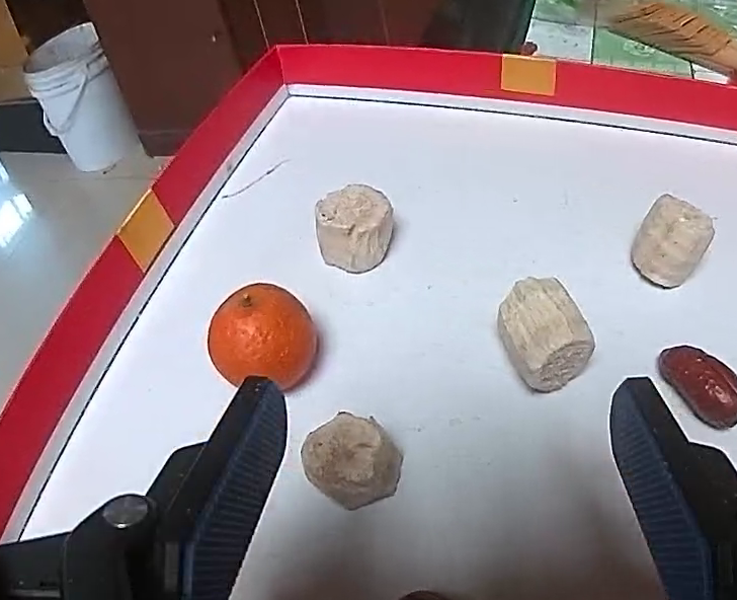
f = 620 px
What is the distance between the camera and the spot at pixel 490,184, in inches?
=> 9.5 in or so.
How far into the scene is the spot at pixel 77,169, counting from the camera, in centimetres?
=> Close to 175.9 cm.
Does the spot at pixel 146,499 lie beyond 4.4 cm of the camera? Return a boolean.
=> True
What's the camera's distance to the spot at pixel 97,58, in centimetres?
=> 152.4 cm.
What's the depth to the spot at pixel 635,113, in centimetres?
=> Estimated at 24.9 cm.
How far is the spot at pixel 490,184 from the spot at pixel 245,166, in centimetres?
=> Somewhere around 10.8 cm.
